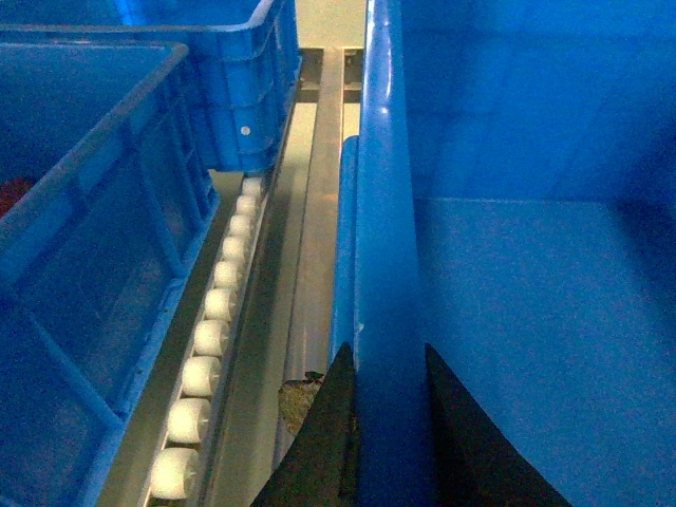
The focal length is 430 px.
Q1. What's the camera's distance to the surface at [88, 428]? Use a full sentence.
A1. Relative to the camera, the surface at [88, 428] sits at a depth of 25.3cm.

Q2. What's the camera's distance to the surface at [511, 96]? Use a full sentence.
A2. Relative to the camera, the surface at [511, 96] sits at a depth of 25.2cm.

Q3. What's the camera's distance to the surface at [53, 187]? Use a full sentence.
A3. Relative to the camera, the surface at [53, 187] sits at a depth of 21.2cm.

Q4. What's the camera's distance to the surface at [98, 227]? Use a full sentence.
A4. Relative to the camera, the surface at [98, 227] sits at a depth of 25.5cm.

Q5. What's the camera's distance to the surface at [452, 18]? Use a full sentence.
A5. Relative to the camera, the surface at [452, 18] sits at a depth of 21.9cm.

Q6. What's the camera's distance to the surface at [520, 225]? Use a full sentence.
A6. Relative to the camera, the surface at [520, 225] sits at a depth of 31.3cm.

